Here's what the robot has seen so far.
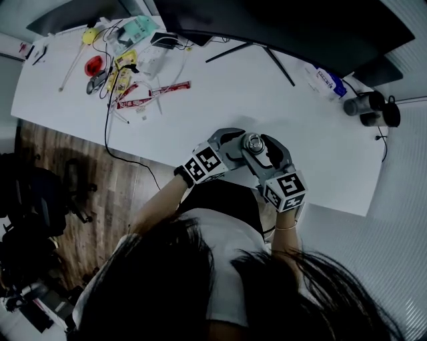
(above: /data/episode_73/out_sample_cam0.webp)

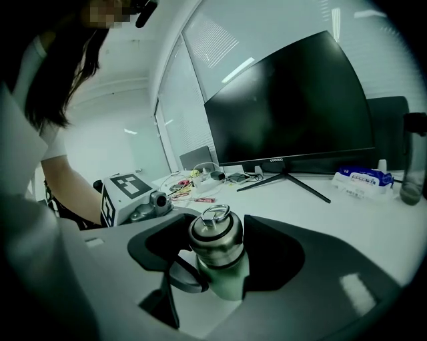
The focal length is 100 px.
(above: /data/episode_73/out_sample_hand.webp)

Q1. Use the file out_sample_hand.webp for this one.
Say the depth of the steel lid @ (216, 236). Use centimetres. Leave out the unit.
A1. 7.0

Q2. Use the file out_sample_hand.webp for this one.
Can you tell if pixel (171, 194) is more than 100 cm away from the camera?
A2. no

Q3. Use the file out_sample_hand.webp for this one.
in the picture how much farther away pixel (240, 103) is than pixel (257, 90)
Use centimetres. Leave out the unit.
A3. 6.9

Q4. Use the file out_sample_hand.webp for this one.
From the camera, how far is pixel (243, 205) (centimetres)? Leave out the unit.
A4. 31.1

